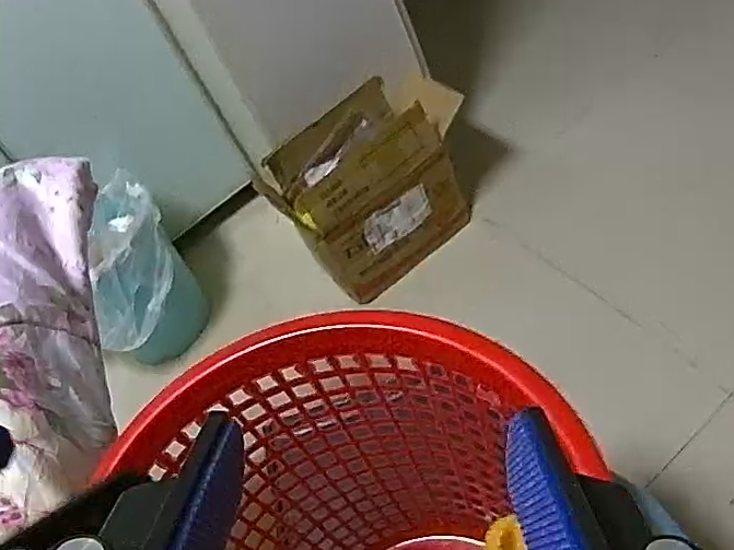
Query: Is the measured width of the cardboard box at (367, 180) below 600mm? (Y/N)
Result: Y
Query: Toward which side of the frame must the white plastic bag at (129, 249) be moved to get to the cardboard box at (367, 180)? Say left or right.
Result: right
